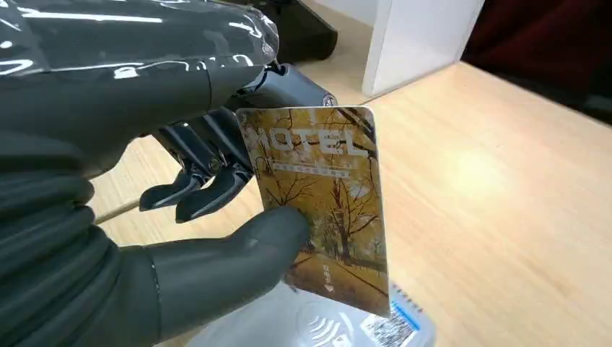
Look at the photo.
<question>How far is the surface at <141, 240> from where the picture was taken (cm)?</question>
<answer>Looks like 21.6cm.</answer>
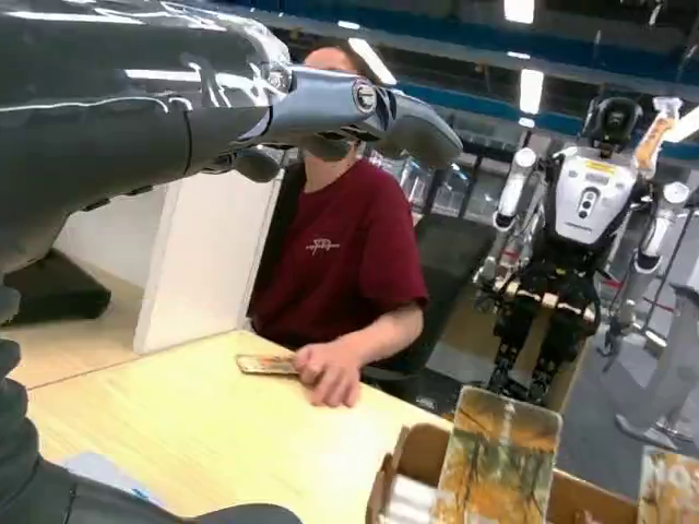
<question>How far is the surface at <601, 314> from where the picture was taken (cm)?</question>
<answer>Looks like 192.8cm.</answer>
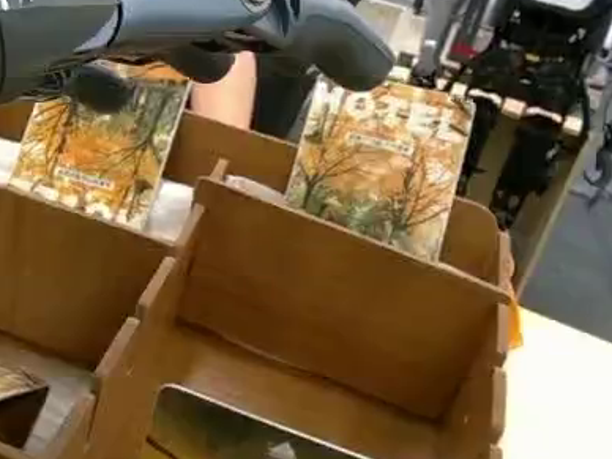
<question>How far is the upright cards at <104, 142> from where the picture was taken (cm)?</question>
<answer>Looks like 23.3cm.</answer>
